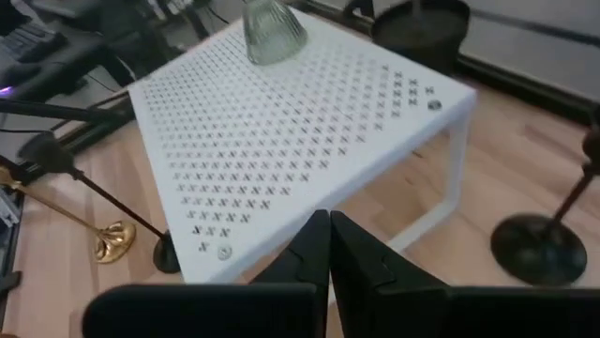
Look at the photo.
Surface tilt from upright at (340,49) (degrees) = 89°
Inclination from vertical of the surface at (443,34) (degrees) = 82°
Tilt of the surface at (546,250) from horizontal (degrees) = 12°
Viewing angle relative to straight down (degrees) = 42°
